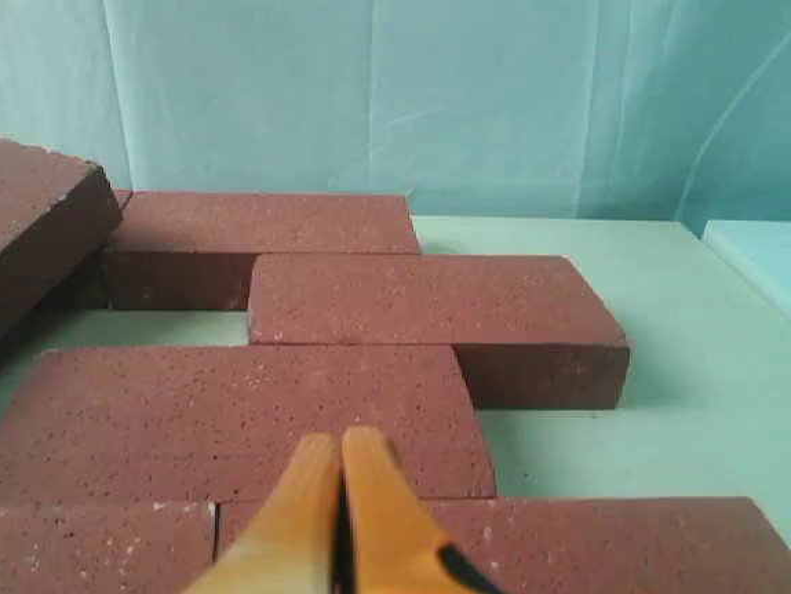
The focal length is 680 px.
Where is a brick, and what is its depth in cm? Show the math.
Location: (538, 343)
Opposite edges: (249, 328), (623, 333)
Apparent size = sqrt((623 - 249)^2 + (333 - 328)^2) = 374 px
Physical size: about 22.7 cm
Distance = focal length * physical size / apparent size = 680 * 22.7 / 374 = 41.3 cm
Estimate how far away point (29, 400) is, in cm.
34.2
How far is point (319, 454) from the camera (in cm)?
10.4
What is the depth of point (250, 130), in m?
0.67
